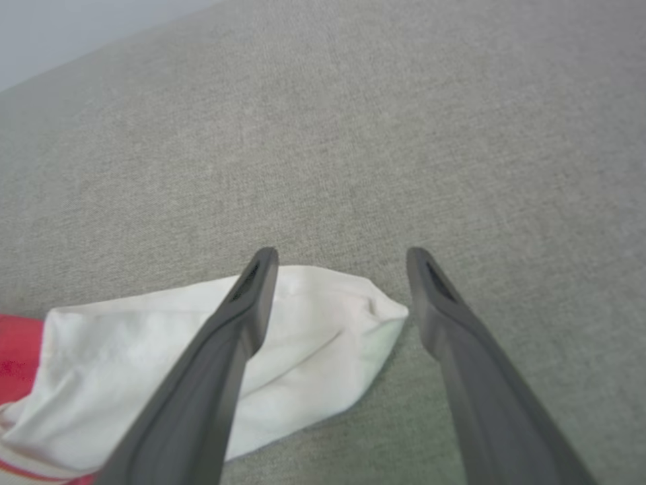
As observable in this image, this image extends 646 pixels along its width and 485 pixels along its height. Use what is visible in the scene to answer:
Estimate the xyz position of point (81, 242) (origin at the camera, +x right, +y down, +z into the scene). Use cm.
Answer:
(-13.6, 0.0, 18.8)

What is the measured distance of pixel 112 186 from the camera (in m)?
0.203

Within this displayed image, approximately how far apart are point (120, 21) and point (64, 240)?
0.309m

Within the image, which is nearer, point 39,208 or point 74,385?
point 74,385

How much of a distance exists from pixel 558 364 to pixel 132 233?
0.207 m

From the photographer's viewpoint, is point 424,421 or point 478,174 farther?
point 478,174

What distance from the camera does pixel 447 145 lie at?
163 millimetres

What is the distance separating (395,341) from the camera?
0.423 ft

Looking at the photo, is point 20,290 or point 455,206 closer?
point 455,206

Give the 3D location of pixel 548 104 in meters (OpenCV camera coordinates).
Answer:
(0.118, -0.072, 0.162)

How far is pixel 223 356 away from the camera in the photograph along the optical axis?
0.240 feet

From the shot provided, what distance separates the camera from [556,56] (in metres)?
0.176

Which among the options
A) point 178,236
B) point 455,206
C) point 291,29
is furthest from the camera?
point 291,29

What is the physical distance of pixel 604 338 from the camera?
115 millimetres

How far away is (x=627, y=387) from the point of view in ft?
0.349

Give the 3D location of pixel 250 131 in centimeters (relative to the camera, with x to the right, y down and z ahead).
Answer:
(-4.3, -6.6, 19.7)

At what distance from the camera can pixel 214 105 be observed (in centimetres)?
21.8

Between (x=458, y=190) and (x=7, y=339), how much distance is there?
214 mm

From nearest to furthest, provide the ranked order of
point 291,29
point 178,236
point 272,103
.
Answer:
point 178,236, point 272,103, point 291,29

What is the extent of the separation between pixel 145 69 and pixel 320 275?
253 millimetres

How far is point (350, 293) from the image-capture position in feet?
0.431

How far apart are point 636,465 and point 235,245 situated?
6.86 inches

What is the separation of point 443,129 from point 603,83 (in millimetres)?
90
